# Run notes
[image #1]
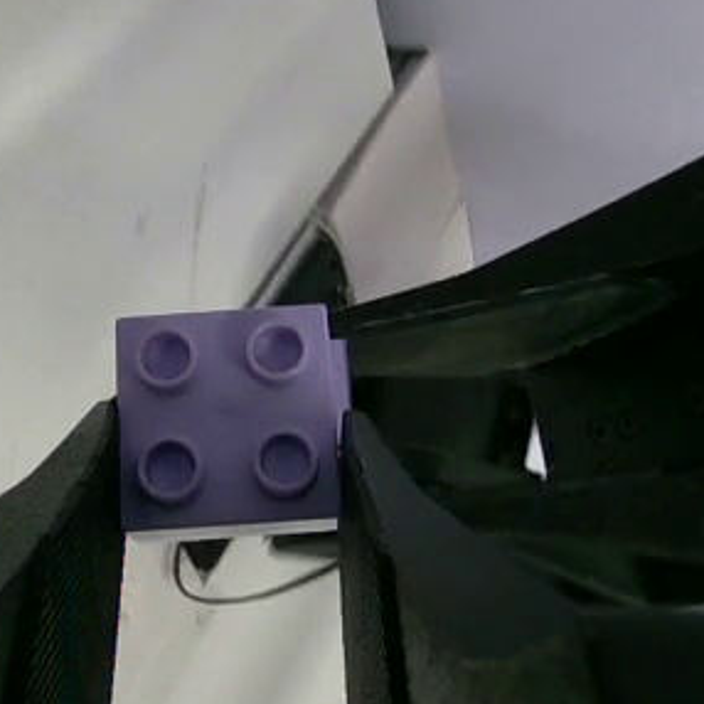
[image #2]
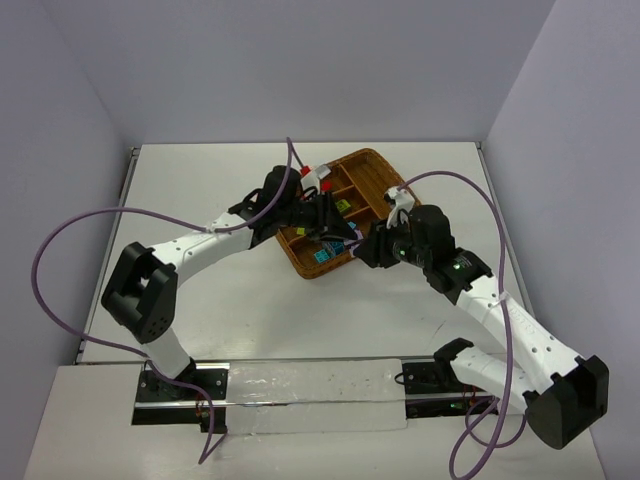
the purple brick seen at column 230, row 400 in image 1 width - 30 mm.
